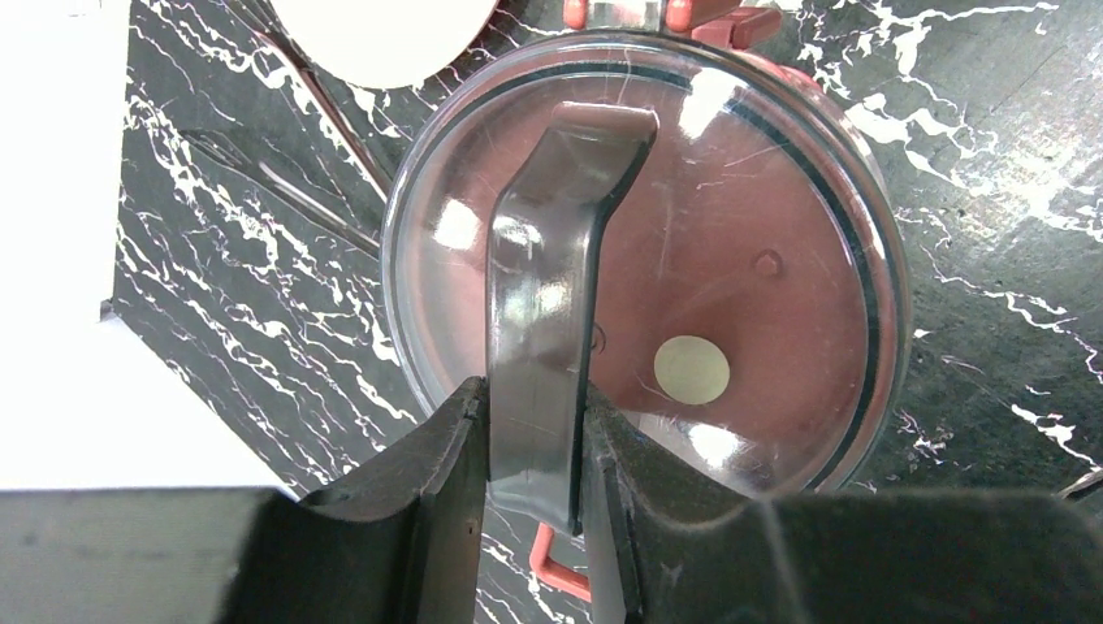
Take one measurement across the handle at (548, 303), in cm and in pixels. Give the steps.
Real size ≈ 9.4 cm
Edge pixels: (508, 509), (587, 106)
Size in the image = sqrt((587 - 508)^2 + (509 - 106)^2) = 411 px
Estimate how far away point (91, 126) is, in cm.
52.6
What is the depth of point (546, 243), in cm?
10.7
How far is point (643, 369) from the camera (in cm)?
15.6
